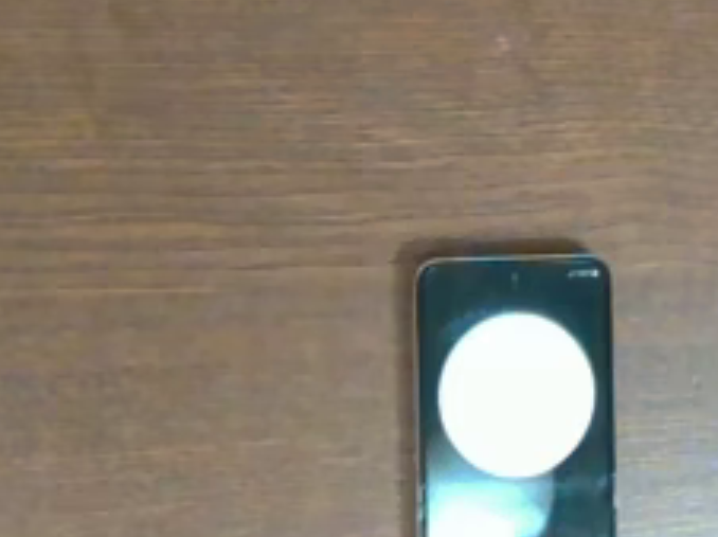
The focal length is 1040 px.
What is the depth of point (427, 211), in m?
0.368
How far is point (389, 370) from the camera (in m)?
0.362
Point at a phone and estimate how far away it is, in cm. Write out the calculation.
Pixel: (513, 312)
Opposite edges: (420, 479), (611, 475)
Apparent span = √((611 - 420)² + (479 - 475)²) = 191 px
Actual span ≈ 6.9 cm
Distance from the camera = focal length · actual span / apparent span = 1040 · 6.9 / 191 = 37.6 cm
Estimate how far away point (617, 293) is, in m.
0.378
